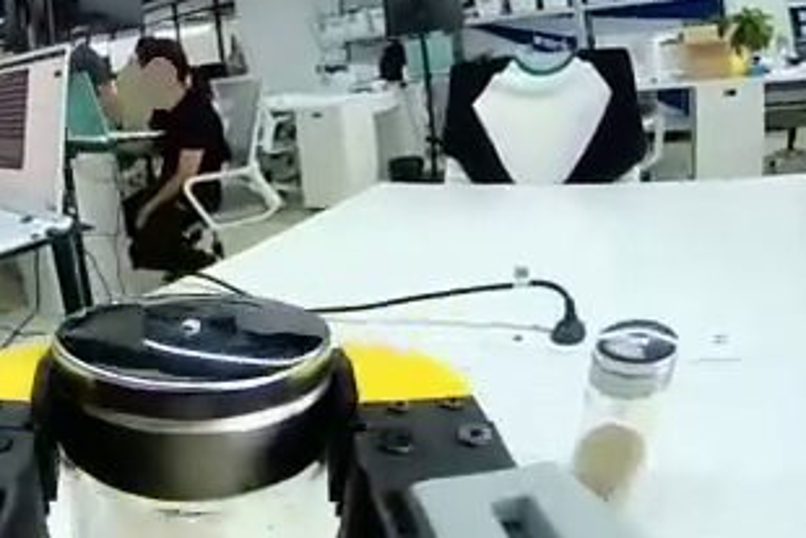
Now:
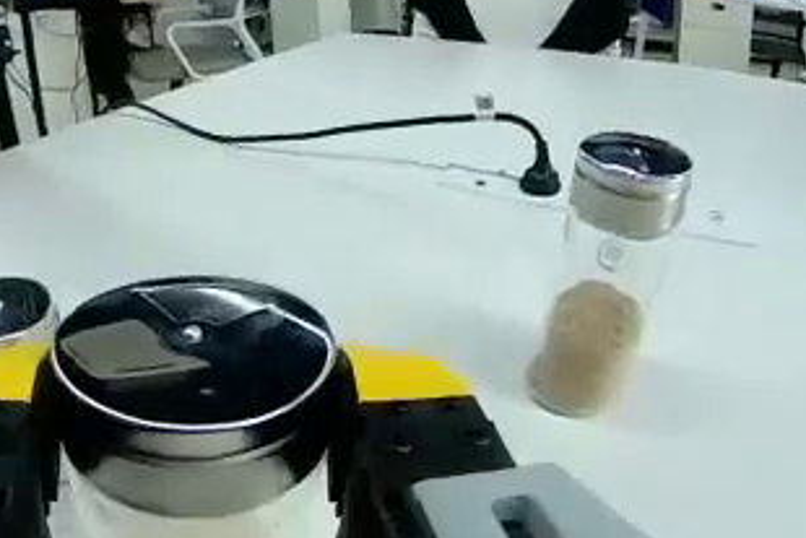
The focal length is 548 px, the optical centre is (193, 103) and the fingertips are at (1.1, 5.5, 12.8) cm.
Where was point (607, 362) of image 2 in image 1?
[620, 487]
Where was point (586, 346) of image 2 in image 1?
[602, 479]
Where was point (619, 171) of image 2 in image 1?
[625, 362]
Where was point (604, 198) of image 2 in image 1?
[613, 380]
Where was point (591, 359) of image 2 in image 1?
[607, 487]
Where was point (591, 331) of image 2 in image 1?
[607, 467]
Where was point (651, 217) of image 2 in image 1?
[648, 385]
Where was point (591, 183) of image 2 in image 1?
[604, 369]
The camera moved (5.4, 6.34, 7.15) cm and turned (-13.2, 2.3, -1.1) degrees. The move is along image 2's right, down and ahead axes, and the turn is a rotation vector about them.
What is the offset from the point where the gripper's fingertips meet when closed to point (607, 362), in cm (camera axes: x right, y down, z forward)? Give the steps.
In image 1: (620, 487)
Lens distortion: too large to triangulate
Depth ~ 16.6 cm
Right of the camera ~ 17.9 cm
Down from the camera ~ 11.2 cm
Offset = (right, down, depth) - fingertips = (17.9, 11.2, 16.6) - (1.1, 5.5, 12.8) = (16.8, 5.7, 3.8) cm
Would closing now pinch that exact spot? no
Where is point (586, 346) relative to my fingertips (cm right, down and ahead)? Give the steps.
In image 1: (602, 479)
Lens distortion: too large to triangulate
Depth ~ 17.1 cm
Right of the camera ~ 16.7 cm
Down from the camera ~ 10.4 cm
Offset = (right, down, depth) - fingertips = (16.7, 10.4, 17.1) - (1.1, 5.5, 12.8) = (15.6, 4.9, 4.3) cm
Would closing now pinch that exact spot? no
